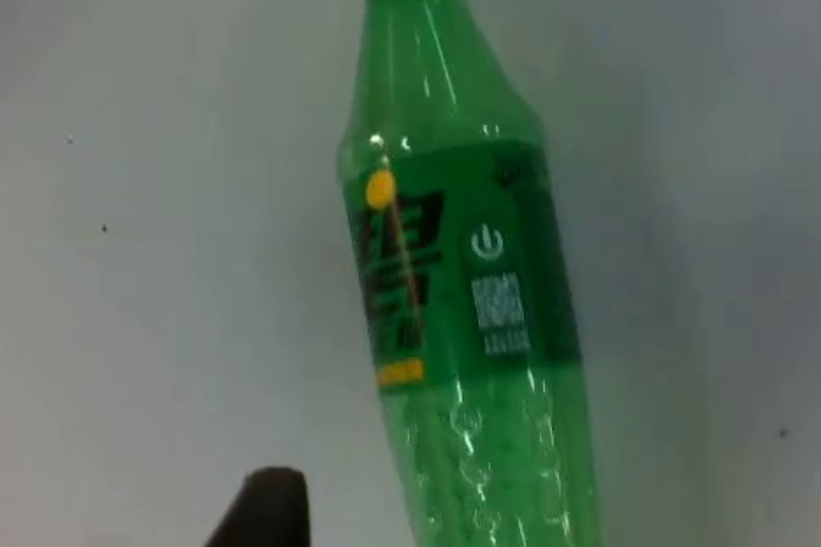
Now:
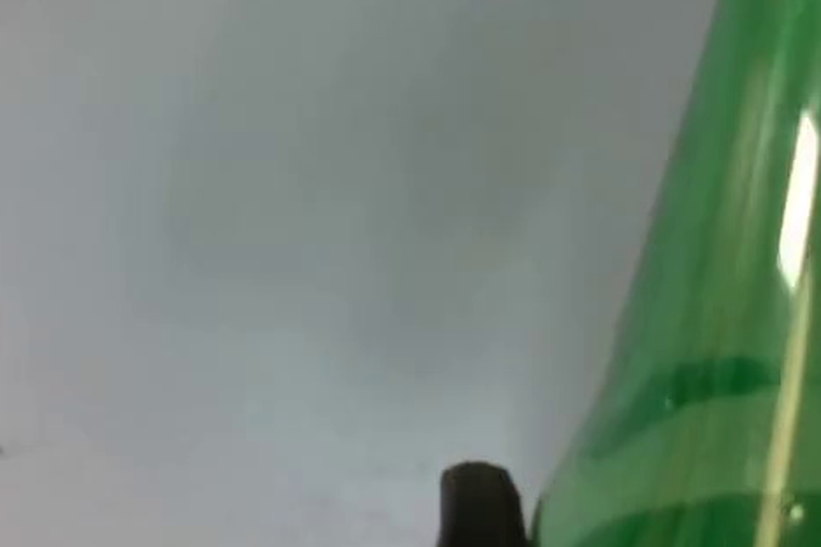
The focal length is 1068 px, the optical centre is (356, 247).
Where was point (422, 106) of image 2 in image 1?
[309, 4]
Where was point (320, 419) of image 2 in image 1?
[273, 172]
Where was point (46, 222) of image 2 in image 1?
[125, 85]
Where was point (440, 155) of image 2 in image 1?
[321, 27]
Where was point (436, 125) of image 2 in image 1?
[317, 12]
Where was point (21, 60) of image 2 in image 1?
[111, 5]
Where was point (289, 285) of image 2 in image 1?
[251, 103]
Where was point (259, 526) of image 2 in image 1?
[245, 236]
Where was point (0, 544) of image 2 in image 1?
[106, 264]
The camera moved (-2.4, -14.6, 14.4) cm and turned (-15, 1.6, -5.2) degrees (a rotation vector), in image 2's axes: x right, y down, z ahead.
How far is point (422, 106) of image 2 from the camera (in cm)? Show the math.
In image 1: (309, 4)
Lens distortion: small
With the camera's turn undone = (309, 4) rotated by (15, -1.6, 5.2) degrees = (311, -322)
Shift in y = -322 − 106 = -428 px
Pixels from centre = -322 − 247 = -569 px
Depth = (focal length × move down − pixels from centre × move ahead) / shift = (1068 × (-14.6) − (-569) × 14.4) / (-428) = (-15592.8 − (-8193.6)) / (-428) = -7399.2 / (-428) = 17.3 cm
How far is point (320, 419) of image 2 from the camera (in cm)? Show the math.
In image 1: (273, 172)
Lens distortion: small
With the camera's turn undone = (273, 172) rotated by (15, -1.6, 5.2) degrees = (258, -131)
Shift in y = -131 − 419 = -550 px
Pixels from centre = -131 − 247 = -378 px
Depth = (focal length × move down − pixels from centre × move ahead) / shift = (1068 × (-14.6) − (-378) × 14.4) / (-550) = (-15592.8 − (-5443.2)) / (-550) = -10149.6 / (-550) = 18.5 cm
